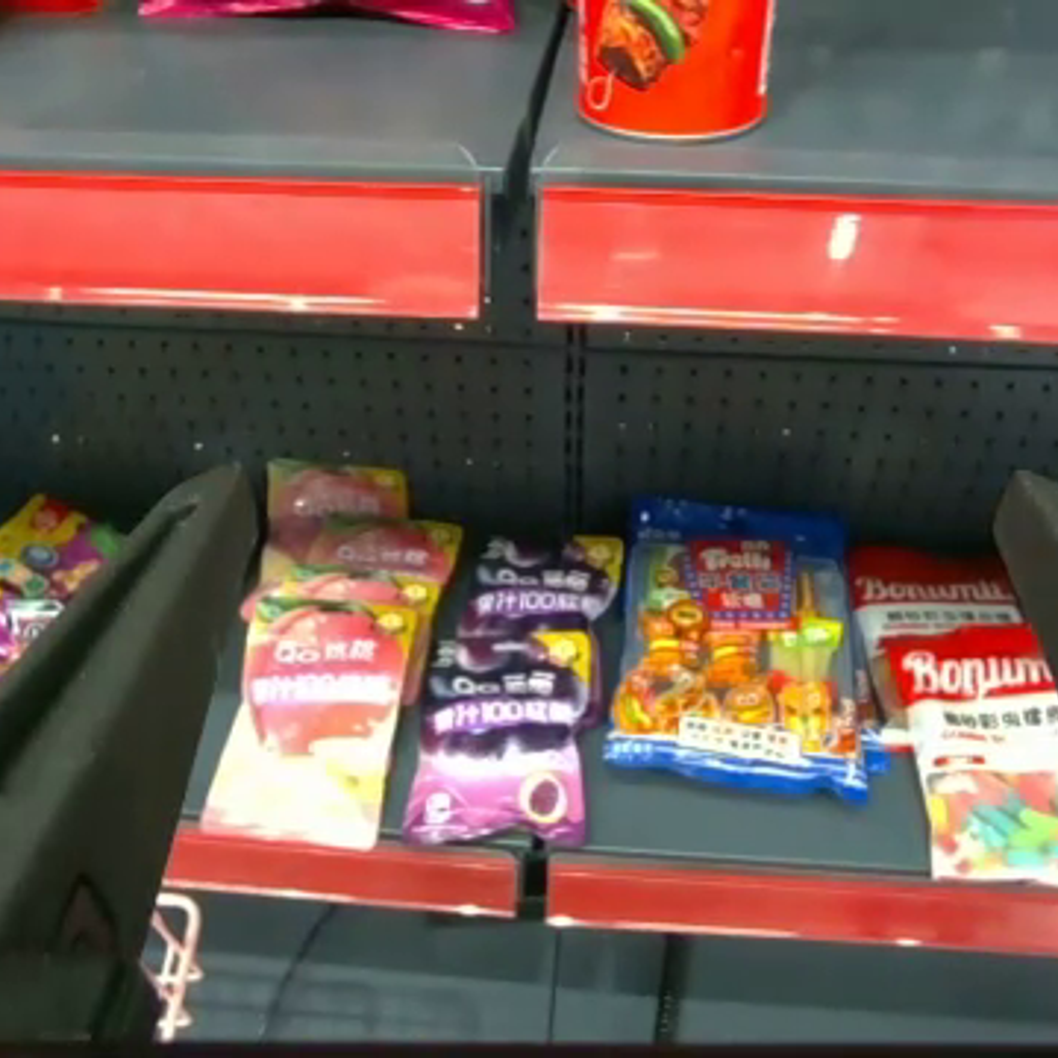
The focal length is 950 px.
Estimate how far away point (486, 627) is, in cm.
68.3
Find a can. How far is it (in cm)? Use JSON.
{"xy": [674, 54], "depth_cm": 29.3}
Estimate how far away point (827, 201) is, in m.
0.27
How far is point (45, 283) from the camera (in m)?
0.30
